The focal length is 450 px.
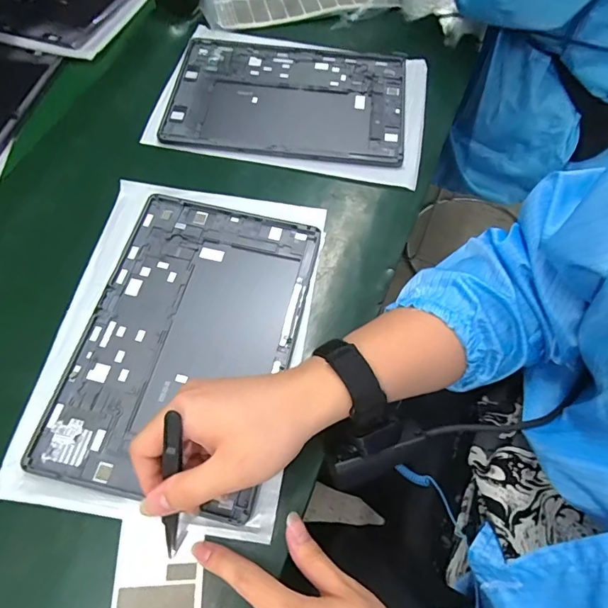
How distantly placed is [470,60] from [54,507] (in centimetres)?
64.2

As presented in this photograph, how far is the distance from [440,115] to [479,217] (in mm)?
887

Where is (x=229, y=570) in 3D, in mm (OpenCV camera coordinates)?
(-48, 170, 288)

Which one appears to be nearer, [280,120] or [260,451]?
[260,451]

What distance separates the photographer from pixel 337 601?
0.869 ft

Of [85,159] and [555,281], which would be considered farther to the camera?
[85,159]

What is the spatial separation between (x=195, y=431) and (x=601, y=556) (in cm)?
21.5

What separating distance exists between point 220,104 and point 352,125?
0.15 m

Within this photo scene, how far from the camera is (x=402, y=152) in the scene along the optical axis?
470 millimetres

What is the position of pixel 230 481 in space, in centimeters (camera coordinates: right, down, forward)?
(-4.2, 10.1, 25.8)

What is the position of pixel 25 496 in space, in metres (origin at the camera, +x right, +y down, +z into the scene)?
(-0.192, 0.133, 0.311)

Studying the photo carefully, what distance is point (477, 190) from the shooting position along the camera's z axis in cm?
84.4

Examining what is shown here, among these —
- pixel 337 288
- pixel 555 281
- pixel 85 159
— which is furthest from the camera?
pixel 85 159

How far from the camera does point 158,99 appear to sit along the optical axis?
0.50 m

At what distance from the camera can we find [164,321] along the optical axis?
0.38 meters

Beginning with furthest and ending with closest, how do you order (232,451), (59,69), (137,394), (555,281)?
(59,69), (137,394), (555,281), (232,451)

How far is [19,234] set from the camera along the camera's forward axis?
427mm

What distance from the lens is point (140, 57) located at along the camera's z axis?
53.5 cm

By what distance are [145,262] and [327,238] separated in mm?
167

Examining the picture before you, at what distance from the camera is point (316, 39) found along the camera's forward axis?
1.821ft

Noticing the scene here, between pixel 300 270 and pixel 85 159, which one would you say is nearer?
pixel 300 270

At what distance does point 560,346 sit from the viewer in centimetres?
33.4

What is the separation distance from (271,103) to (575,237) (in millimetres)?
353
